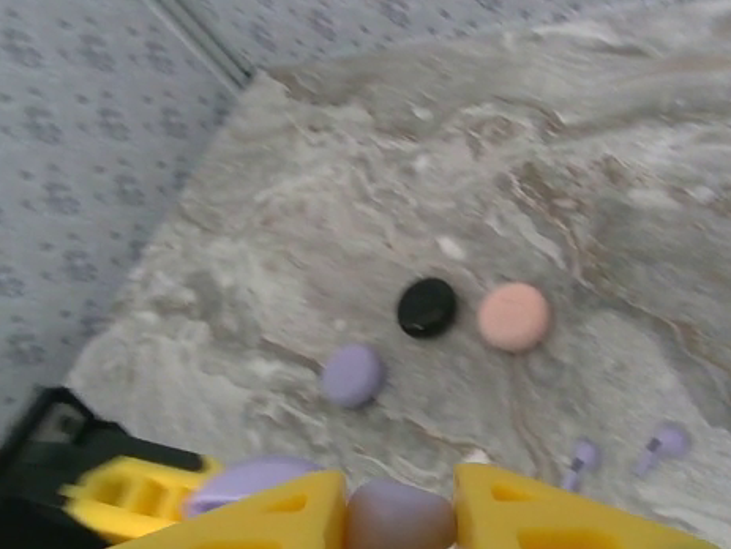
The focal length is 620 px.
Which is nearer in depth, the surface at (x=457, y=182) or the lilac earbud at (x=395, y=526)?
the lilac earbud at (x=395, y=526)
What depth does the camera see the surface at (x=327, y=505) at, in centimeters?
about 7.9 centimeters
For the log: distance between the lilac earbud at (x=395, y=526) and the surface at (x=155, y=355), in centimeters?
about 60.5 centimeters
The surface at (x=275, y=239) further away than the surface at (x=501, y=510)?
yep
